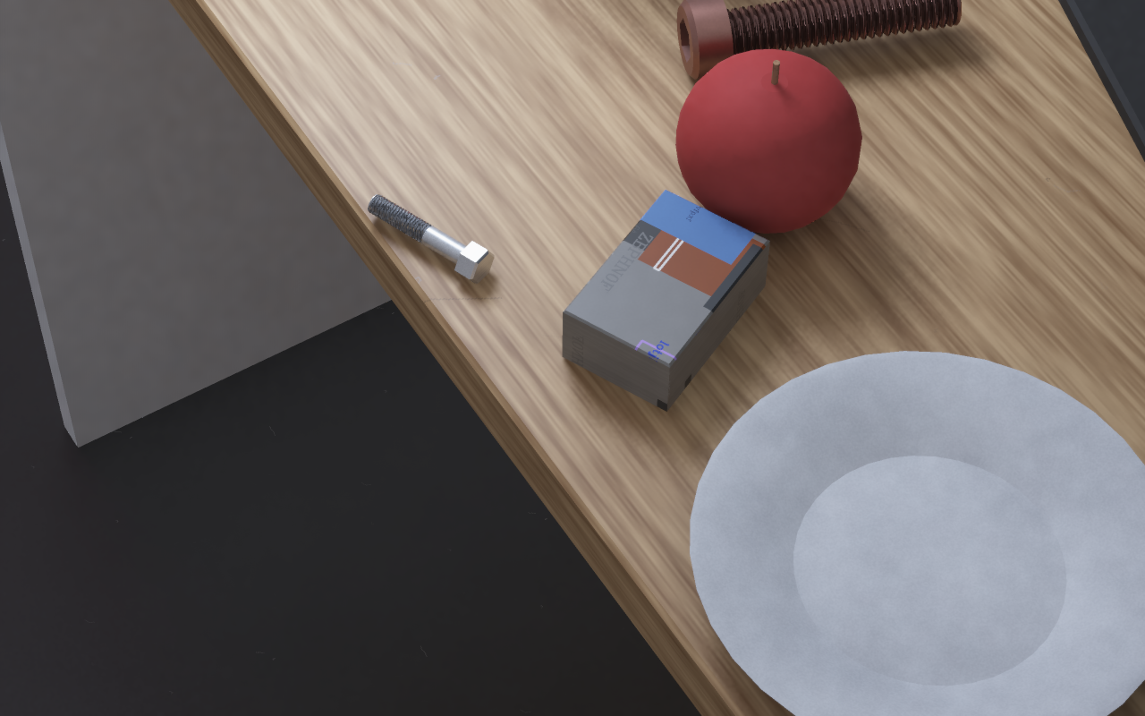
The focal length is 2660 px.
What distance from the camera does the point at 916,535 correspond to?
35.61 inches

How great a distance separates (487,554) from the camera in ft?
5.51

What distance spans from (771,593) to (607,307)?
0.395 feet

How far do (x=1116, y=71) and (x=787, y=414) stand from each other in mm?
217

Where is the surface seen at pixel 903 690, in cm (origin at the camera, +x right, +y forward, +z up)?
(10.8, 86.5, -10.8)

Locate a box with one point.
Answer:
[665, 299]

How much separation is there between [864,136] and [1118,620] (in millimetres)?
234

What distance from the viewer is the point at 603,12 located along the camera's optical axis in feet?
3.48

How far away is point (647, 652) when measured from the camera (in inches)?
64.44

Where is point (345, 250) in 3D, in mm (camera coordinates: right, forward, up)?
(-148, 1735, 70)

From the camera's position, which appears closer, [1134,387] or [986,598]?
[986,598]

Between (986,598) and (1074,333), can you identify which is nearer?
(986,598)

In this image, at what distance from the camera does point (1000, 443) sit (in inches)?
36.31

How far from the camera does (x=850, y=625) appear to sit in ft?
2.90

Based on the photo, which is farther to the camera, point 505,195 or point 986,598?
point 505,195

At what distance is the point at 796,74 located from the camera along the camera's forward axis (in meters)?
0.95

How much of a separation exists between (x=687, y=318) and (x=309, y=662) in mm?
754

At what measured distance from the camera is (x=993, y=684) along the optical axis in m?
0.87
